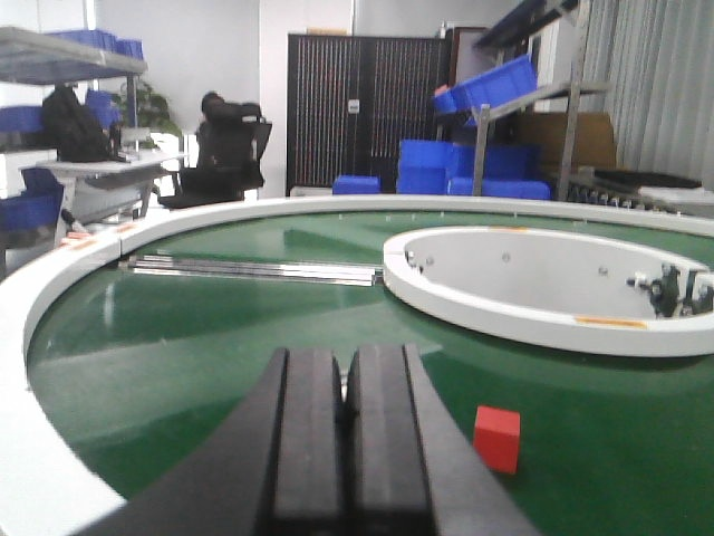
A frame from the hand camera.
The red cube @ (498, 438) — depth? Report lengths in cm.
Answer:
I'd estimate 43.6 centimetres.
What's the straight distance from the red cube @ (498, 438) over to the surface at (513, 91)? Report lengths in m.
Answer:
Just about 2.526 metres.
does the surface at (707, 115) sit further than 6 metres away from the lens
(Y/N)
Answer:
N
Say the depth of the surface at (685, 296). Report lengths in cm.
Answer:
About 94.0 centimetres from the camera.
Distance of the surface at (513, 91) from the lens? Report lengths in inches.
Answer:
Its depth is about 105.6 inches.
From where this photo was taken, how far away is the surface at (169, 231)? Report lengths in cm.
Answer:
121.2 centimetres.
